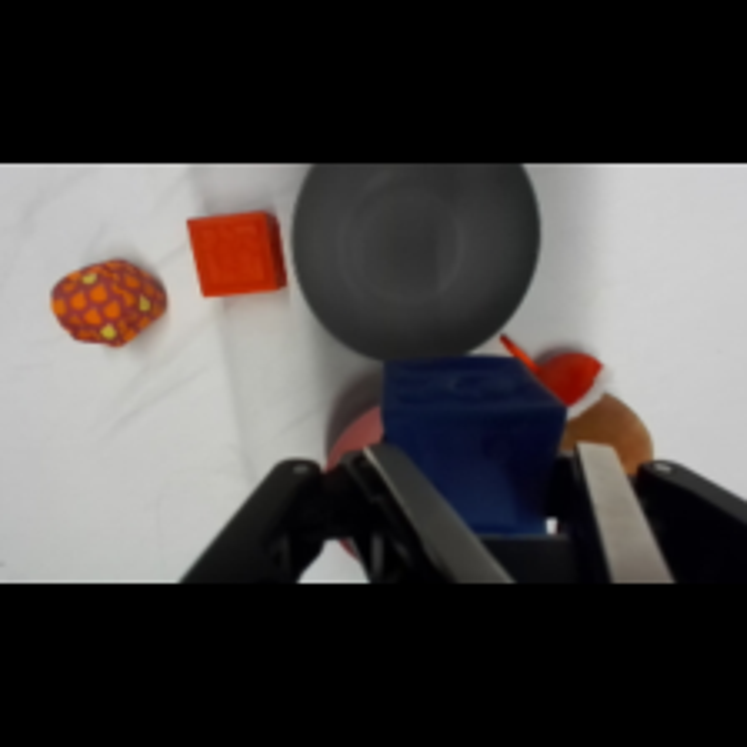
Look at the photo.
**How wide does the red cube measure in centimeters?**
6.0 cm

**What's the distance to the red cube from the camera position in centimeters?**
28.6 cm

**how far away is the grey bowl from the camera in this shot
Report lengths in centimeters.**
33.4 cm

